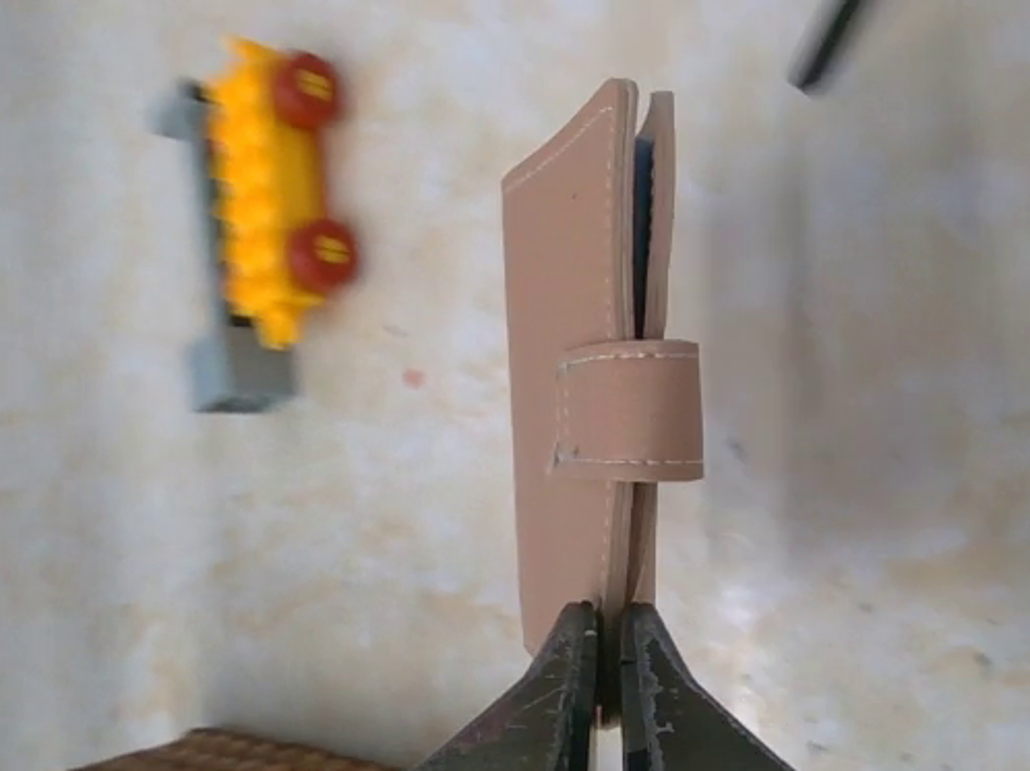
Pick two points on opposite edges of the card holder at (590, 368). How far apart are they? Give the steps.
Actual span ≈ 8.4 cm
Edge pixels: (592, 96), (615, 615)
Span in the image = √((615 − 592)² + (615 − 96)²) = 520 px
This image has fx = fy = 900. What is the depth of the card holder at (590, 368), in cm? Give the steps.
Depth = focal length × actual span / span in the image = 900 × 8.4 / 520 = 14.5 cm
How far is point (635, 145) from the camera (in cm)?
14.2
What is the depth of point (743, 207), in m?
0.242
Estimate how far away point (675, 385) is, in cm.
13.4
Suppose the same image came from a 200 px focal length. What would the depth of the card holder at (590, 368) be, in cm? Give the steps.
Depth = focal length × actual span / span in the image = 200 × 8.4 / 520 = 3.2 cm
